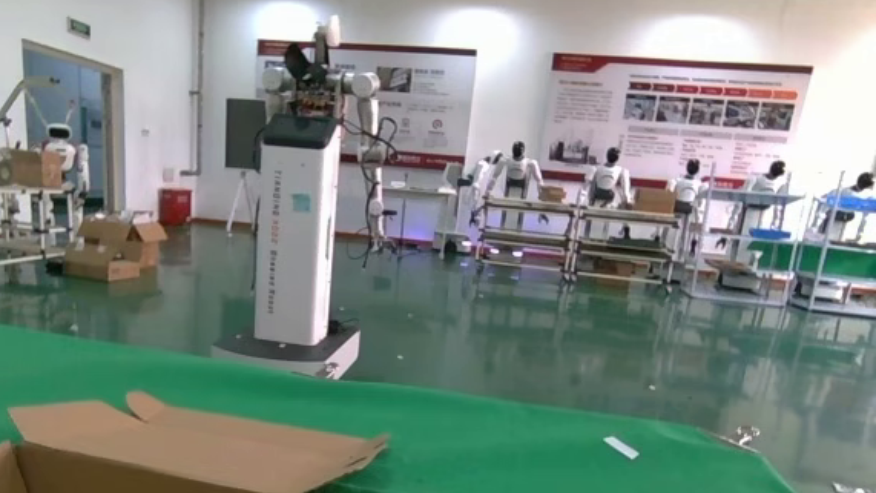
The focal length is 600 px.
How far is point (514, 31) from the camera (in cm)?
609.6
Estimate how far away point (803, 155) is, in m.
5.831
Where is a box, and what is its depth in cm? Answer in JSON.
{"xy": [652, 201], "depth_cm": 580.2}
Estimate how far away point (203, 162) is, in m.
7.025
